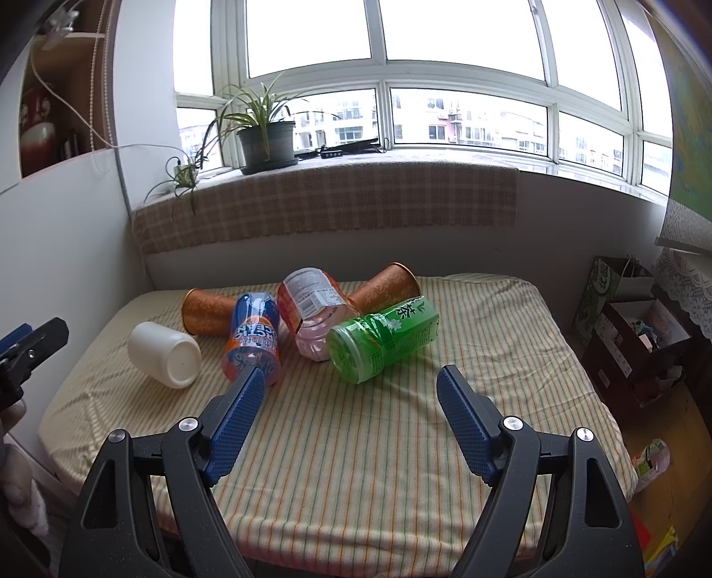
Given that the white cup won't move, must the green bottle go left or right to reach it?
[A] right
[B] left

B

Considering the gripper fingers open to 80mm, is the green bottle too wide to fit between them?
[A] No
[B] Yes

A

